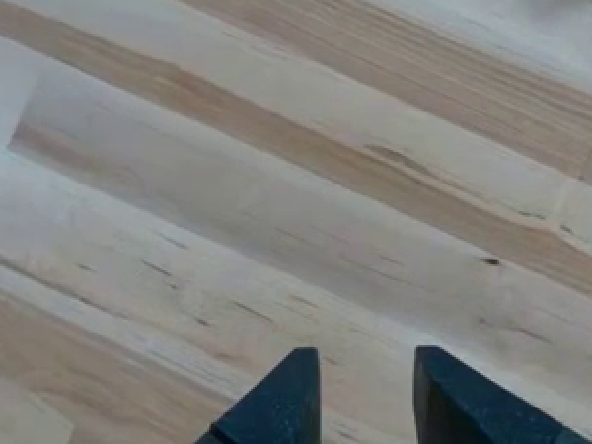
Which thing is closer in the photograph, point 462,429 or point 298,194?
point 462,429

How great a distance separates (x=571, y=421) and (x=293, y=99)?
184 millimetres

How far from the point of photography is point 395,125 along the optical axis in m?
0.278

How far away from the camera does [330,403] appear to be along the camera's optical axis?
272 mm

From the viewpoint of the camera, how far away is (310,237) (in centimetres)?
27.6

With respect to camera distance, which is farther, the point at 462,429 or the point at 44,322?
the point at 44,322

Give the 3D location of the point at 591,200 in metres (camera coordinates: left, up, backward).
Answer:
(-0.128, 0.009, -0.275)

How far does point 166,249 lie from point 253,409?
206mm

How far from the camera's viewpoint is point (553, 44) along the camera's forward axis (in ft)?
0.915

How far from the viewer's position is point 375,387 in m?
0.272

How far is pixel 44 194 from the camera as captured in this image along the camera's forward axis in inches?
11.00

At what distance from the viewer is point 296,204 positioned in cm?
27.7

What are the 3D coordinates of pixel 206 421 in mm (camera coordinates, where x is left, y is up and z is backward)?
(38, -86, -272)

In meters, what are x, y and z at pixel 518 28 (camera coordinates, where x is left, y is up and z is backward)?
(-0.096, 0.083, -0.280)

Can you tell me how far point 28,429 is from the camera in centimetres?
27.3

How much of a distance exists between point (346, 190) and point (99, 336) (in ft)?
0.404

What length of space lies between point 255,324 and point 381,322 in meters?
0.054

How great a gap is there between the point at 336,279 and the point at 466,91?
9.8cm

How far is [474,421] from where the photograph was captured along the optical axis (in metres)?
0.075

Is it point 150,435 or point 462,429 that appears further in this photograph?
point 150,435
